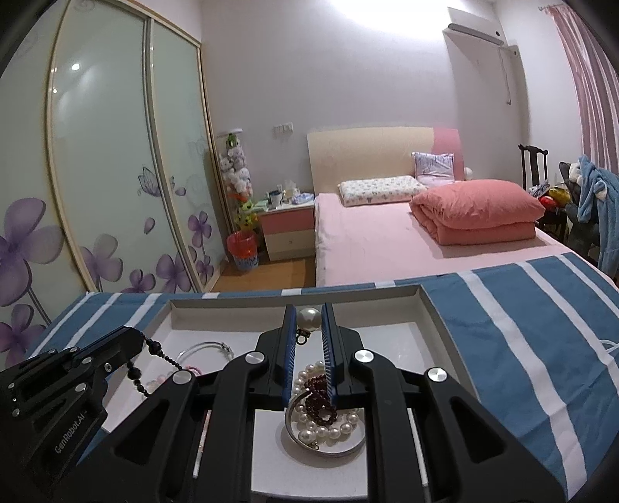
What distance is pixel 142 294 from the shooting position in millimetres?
372

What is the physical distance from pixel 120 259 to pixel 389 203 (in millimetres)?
1715

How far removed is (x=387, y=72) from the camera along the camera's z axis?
1.621 meters

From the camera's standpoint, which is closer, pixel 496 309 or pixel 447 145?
pixel 496 309

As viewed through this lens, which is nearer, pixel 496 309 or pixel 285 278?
pixel 496 309

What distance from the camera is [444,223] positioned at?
95.5 centimetres

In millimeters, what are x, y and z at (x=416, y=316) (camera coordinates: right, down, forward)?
(119, 73, 241)

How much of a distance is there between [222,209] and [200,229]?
48.0 centimetres

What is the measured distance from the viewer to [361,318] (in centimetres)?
25.6

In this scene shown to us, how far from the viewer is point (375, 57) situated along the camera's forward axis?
1.564 metres

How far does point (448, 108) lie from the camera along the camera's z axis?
1702 millimetres

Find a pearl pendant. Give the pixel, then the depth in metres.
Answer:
[308, 319], 0.121 metres

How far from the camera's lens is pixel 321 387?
167mm

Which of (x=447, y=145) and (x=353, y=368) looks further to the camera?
(x=447, y=145)

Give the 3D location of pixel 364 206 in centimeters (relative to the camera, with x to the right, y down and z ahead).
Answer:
(39.0, -31.9, 163.9)

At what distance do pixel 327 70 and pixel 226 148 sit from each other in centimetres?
112.9

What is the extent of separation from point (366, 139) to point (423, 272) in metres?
1.443

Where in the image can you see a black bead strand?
[157, 351]

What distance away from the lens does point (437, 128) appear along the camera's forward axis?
176.8cm
